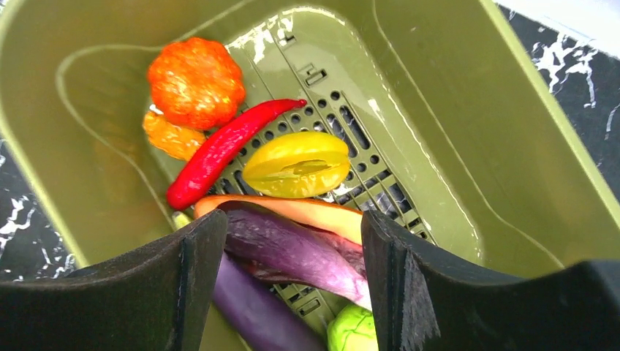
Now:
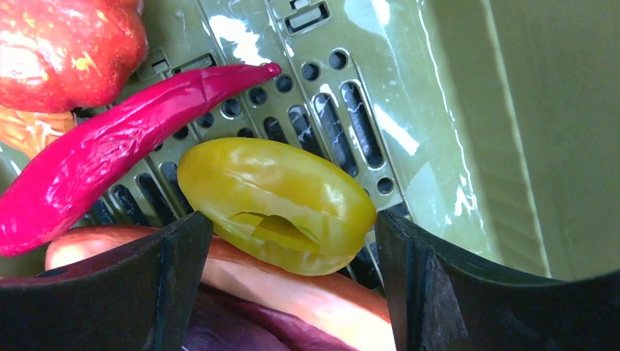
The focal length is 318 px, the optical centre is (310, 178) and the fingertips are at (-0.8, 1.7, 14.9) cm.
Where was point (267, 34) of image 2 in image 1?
[296, 88]
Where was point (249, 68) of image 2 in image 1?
[292, 101]
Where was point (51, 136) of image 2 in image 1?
[198, 146]
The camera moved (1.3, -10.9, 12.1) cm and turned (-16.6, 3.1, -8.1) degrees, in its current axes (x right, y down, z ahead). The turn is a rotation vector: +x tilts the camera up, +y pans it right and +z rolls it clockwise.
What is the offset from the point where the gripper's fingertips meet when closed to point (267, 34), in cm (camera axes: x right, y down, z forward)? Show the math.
Same point in image 1: (296, 88)
Lens distortion: small
Without the rotation = (296, 88) rotated by (16.6, -3.1, 8.1) degrees = (297, -27)
Shift in y = -27 - 34 = -61 px
Pixels from centre = -27 - 178 = -205 px
Depth = (focal length * move down - pixels from centre * move ahead) / shift = (318 * (-10.9) - (-205) * 12.1) / (-61) = (-3466.2 - (-2480.5)) / (-61) = -985.7 / (-61) = 16.2 cm
Right of the camera = (x - centre x) * depth / focal length = (267 - 310) * 16.2 / 318 = -2.2 cm
Down from the camera = (y - centre y) * depth / focal length = (34 - 178) * 16.2 / 318 = -7.3 cm
From the fingertips = (right, down, depth) - fingertips = (-2.2, -7.3, 16.2) - (-0.8, 1.7, 14.9) = (-1.4, -9.0, 1.3) cm
Between the fingers? no
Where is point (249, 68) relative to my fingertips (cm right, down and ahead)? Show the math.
Same point in image 1: (292, 101)
Lens distortion: small
Without the rotation = (292, 101) rotated by (16.6, -3.1, 8.1) degrees = (291, -11)
Shift in y = -11 - 68 = -79 px
Pixels from centre = -11 - 178 = -189 px
Depth = (focal length * move down - pixels from centre * move ahead) / shift = (318 * (-10.9) - (-189) * 12.1) / (-79) = (-3466.2 - (-2286.9)) / (-79) = -1179.3 / (-79) = 14.9 cm
Right of the camera = (x - centre x) * depth / focal length = (249 - 310) * 14.9 / 318 = -2.9 cm
Down from the camera = (y - centre y) * depth / focal length = (68 - 178) * 14.9 / 318 = -5.2 cm
From the fingertips = (right, down, depth) - fingertips = (-2.9, -5.2, 14.9) - (-0.8, 1.7, 14.9) = (-2.1, -6.9, 0.0) cm
Between the fingers? no
